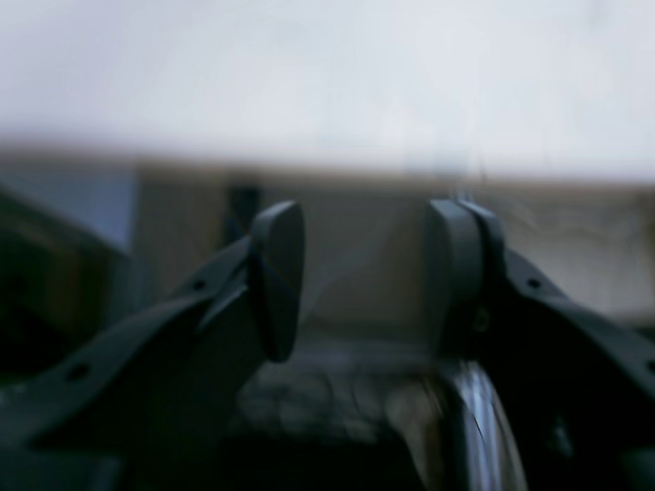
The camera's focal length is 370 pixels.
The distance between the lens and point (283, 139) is 20.6 cm.
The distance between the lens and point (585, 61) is 20.5 cm.
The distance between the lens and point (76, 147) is 21.4 cm.
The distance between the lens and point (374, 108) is 20.7 cm.
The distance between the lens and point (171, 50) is 21.8 cm.
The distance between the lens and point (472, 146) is 19.9 cm.
